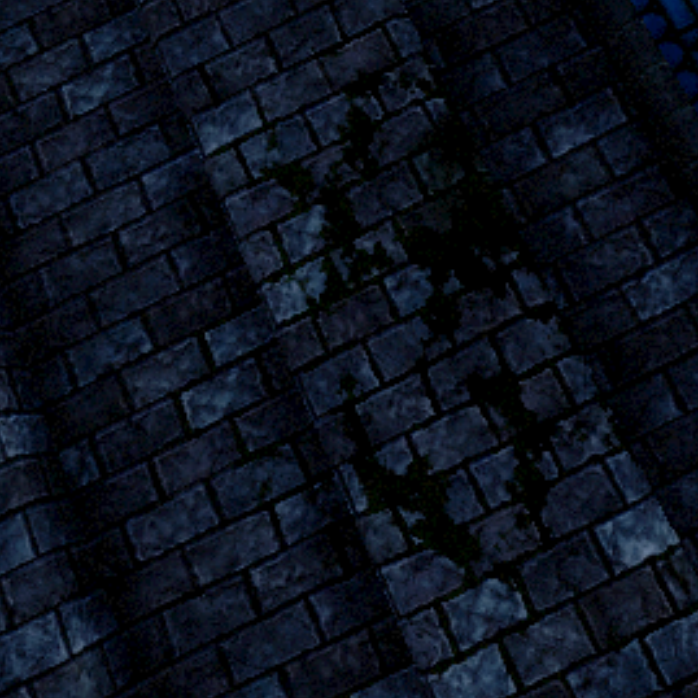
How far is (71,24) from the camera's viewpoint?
3817mm

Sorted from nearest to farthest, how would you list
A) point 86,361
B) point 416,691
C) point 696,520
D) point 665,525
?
1. point 665,525
2. point 696,520
3. point 416,691
4. point 86,361

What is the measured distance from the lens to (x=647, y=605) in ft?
9.28

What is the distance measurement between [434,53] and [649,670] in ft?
8.16

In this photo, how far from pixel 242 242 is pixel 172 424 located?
82 cm

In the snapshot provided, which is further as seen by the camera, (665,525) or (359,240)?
(359,240)

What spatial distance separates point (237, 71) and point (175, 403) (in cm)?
137

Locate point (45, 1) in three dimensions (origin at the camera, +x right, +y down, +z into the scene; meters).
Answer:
(-1.38, -1.62, 3.86)

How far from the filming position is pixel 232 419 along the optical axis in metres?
3.51

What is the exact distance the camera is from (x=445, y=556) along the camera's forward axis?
2995 mm

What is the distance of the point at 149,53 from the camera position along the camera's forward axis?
372 centimetres

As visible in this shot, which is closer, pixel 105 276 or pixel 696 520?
pixel 696 520

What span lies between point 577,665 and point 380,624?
0.78 m

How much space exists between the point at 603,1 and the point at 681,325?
1316 millimetres

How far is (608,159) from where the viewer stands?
322cm

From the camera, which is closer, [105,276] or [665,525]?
[665,525]

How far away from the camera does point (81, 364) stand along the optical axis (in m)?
3.67

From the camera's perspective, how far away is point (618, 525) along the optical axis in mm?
2864

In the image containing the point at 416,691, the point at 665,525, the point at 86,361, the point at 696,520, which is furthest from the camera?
the point at 86,361

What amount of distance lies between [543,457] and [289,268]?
117 cm

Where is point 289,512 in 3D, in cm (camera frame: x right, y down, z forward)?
(-21, 61, 343)

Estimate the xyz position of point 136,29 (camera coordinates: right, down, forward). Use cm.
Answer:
(-95, -146, 374)

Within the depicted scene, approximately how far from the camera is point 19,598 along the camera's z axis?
3.34m
